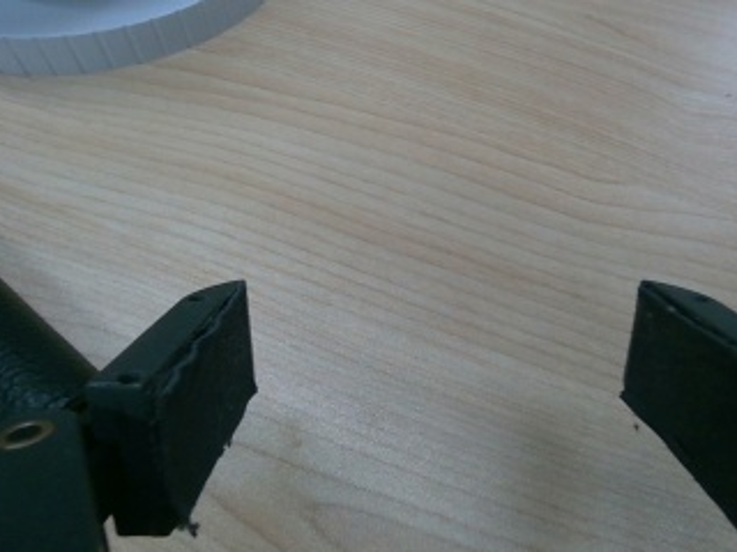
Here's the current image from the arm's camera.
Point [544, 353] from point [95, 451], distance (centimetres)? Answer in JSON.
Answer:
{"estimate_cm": 10.5}
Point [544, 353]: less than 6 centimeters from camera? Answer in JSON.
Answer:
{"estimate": false}
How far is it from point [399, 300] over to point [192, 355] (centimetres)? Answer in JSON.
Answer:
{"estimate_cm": 7.6}
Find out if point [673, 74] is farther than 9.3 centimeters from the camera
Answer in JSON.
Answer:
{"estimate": true}
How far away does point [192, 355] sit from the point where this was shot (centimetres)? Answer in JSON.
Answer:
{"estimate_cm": 7.2}
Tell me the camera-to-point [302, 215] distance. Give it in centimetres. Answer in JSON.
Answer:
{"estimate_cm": 15.7}
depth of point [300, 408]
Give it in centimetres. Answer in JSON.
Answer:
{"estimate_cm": 12.4}
